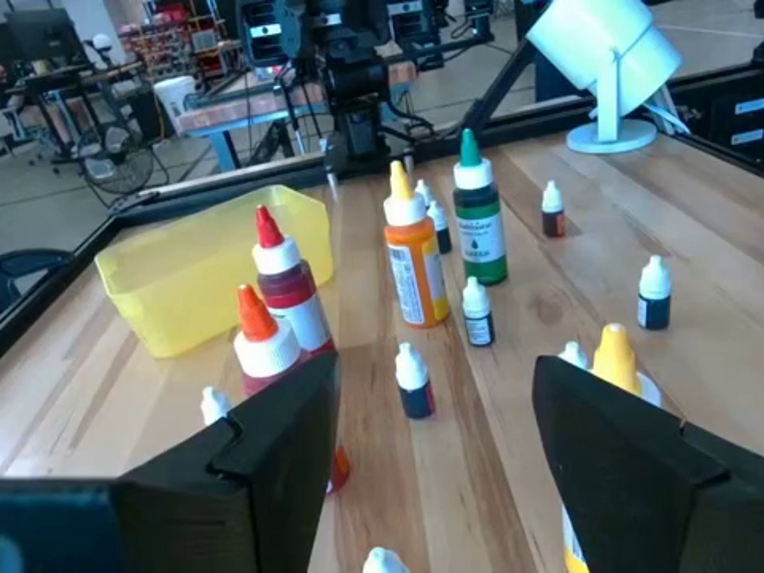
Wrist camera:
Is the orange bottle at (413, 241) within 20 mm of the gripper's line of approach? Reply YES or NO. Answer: NO
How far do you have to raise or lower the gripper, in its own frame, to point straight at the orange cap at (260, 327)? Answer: 38 mm down
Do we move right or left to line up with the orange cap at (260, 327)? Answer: left
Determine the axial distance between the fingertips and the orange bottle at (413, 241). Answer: 243 mm
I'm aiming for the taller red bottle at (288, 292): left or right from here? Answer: left
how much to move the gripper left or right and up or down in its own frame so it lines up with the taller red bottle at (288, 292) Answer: 77 mm left and 50 mm down
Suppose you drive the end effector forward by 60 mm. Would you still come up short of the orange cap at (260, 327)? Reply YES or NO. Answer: YES
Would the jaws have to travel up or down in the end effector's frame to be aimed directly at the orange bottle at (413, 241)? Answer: down
